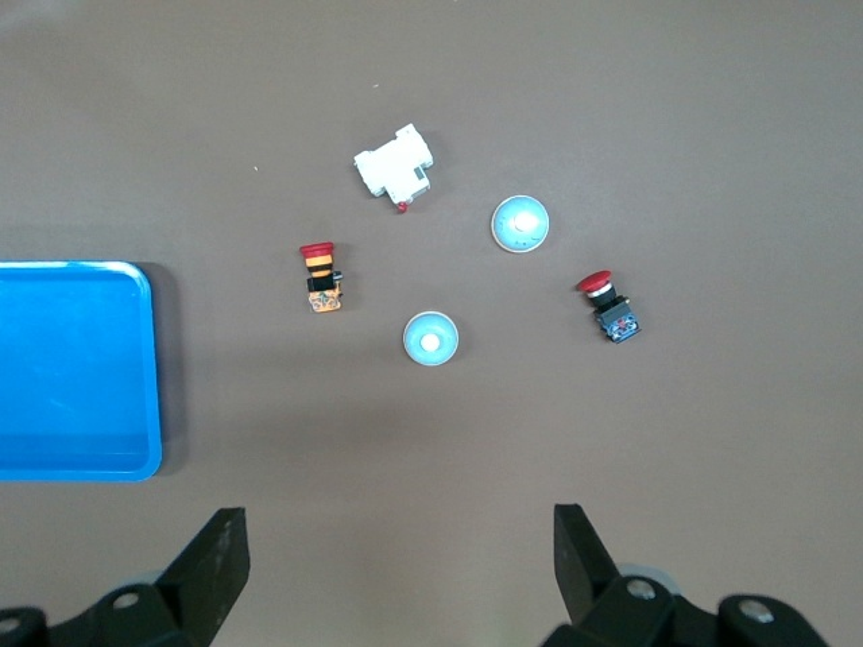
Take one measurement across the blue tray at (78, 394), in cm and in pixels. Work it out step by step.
Actual size ≈ 26.3 cm
Edges: (80, 262), (80, 480)
Apparent size = 480 - 262 = 218 px
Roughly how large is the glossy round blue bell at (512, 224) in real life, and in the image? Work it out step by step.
Actual size ≈ 6.2 cm
Edges: (491, 224), (548, 224)
Apparent size = 548 - 491 = 57 px
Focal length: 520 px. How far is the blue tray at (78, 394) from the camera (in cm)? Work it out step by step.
Depth = focal length · actual size / apparent size = 520 · 26.3 / 218 = 62.7 cm
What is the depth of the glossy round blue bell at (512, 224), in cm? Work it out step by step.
Depth = focal length · actual size / apparent size = 520 · 6.2 / 57 = 56.6 cm
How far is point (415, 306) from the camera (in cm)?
61.5
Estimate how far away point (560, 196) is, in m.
0.594
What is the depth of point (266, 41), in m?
0.584
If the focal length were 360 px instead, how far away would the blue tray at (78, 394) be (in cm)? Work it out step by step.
Depth = focal length · actual size / apparent size = 360 · 26.3 / 218 = 43.4 cm
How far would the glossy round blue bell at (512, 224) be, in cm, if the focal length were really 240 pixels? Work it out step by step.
Depth = focal length · actual size / apparent size = 240 · 6.2 / 57 = 26.1 cm
